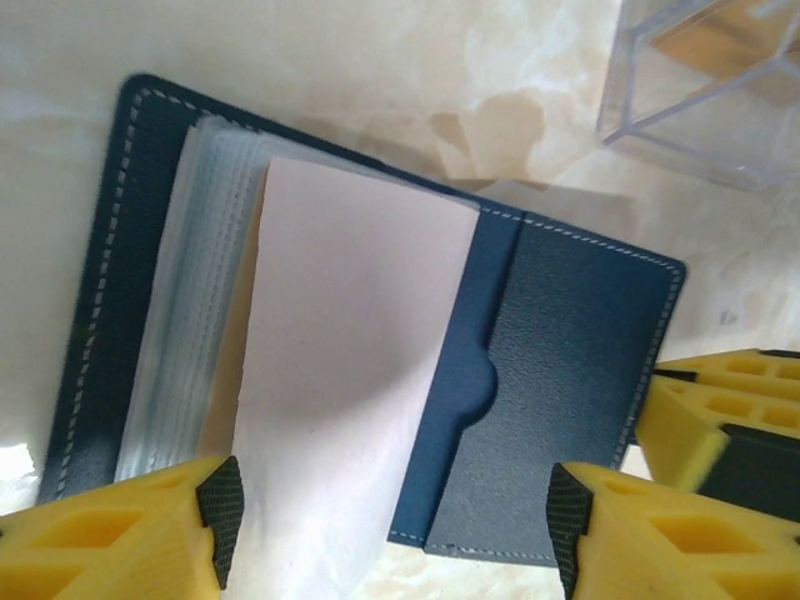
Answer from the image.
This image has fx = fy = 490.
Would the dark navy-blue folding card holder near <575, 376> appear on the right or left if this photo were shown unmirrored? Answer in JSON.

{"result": "right"}

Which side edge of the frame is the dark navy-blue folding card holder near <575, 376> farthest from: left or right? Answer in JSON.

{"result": "left"}

